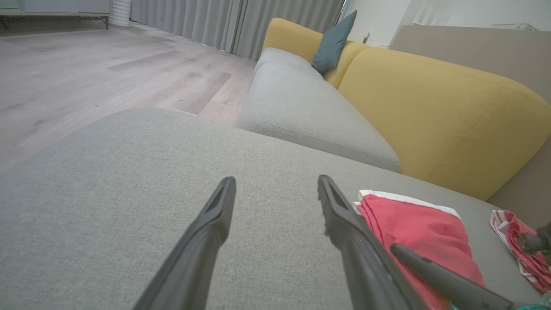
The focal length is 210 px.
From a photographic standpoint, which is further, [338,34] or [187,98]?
[338,34]

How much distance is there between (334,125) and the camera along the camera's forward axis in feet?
2.309

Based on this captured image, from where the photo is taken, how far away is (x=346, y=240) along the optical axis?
0.250 feet

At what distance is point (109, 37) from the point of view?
2.016m

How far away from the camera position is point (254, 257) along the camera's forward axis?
0.208 m

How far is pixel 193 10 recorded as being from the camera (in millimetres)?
3067

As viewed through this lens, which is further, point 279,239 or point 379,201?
point 379,201

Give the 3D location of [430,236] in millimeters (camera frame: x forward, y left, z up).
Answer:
(231, -174, -81)

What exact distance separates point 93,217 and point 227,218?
18.9cm

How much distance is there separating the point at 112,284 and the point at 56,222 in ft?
0.282

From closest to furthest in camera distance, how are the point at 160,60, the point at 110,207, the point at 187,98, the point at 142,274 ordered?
the point at 142,274 → the point at 110,207 → the point at 187,98 → the point at 160,60

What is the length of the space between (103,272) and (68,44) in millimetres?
2263

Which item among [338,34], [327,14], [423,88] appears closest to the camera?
[423,88]

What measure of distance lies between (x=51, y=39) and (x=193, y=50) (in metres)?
1.420

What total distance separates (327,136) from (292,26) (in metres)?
2.443

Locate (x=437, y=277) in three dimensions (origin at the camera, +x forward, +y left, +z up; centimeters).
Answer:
(18.6, -14.8, -10.4)

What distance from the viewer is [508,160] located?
613 millimetres

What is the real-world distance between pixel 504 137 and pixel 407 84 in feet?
1.297

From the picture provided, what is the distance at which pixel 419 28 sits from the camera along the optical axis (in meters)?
1.359

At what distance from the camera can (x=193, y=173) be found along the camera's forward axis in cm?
27.8

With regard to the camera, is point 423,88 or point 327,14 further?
point 327,14

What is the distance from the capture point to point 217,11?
3076 mm

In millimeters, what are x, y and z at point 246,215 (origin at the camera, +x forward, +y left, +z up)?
(246, 34, -60)
